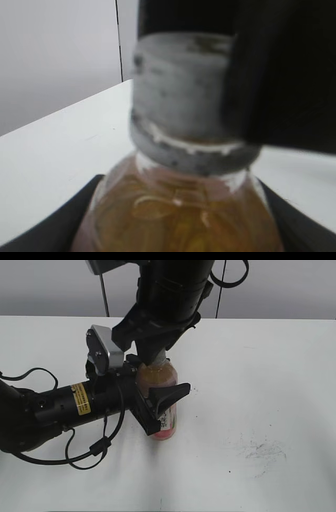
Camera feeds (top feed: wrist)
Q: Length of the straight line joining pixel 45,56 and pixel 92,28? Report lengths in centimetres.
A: about 14.4 cm
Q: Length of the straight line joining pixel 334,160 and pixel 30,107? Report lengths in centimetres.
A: about 58.8 cm
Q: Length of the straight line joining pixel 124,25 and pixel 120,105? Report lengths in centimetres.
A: about 27.0 cm
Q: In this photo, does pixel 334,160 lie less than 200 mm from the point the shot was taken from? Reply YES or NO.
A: NO
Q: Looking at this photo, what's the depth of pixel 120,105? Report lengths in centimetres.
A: about 56.3 cm
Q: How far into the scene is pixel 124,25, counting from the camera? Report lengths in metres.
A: about 0.711 m
